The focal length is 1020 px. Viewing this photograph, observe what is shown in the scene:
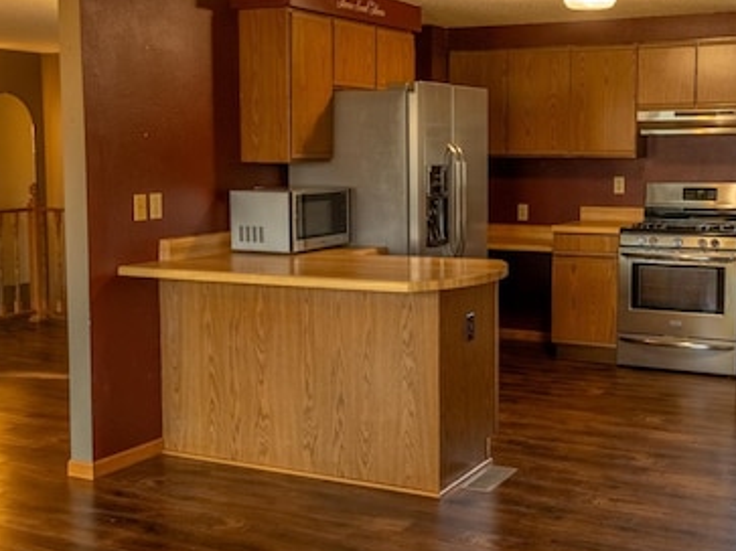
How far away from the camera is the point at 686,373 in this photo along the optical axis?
6188 mm

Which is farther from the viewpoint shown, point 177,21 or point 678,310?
point 678,310

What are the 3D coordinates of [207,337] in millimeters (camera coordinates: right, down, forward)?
(-706, 271, 4580)

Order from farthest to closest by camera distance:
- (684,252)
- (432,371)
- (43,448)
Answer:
1. (684,252)
2. (43,448)
3. (432,371)

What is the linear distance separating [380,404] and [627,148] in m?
3.32

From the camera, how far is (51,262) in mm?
9426

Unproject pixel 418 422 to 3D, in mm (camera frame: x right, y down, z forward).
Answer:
(202, 580, 4063)

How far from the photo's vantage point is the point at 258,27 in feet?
16.4

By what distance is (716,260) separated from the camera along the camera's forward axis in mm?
6048

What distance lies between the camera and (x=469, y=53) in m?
7.10

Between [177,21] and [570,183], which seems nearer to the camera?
[177,21]

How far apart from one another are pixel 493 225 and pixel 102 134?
3.76 m

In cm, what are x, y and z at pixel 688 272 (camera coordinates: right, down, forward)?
(196, -2, 616)

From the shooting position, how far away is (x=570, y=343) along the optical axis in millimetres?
6652

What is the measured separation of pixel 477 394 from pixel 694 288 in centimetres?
242

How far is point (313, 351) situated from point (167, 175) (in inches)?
44.1

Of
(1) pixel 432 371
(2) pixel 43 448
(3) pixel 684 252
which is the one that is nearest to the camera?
(1) pixel 432 371

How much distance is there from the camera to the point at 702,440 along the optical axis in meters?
4.73

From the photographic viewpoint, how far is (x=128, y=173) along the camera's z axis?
4.50 meters

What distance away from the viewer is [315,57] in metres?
5.12

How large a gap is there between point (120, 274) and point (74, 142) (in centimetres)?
60

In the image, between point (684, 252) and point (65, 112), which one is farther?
point (684, 252)

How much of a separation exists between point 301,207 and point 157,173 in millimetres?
676
